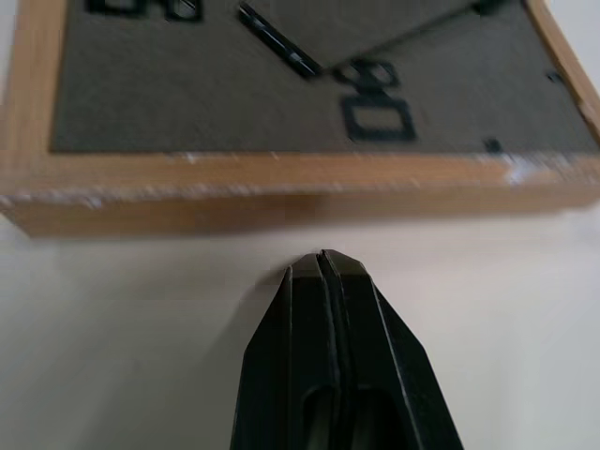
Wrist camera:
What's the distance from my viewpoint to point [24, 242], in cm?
9.2 cm
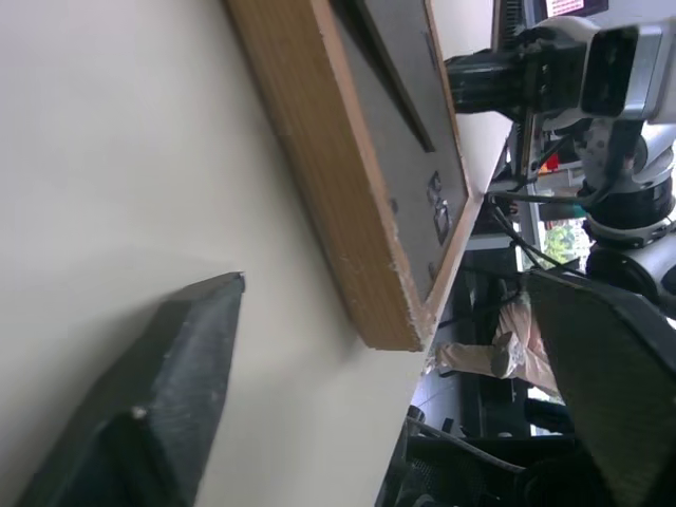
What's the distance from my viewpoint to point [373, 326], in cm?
13.5 cm
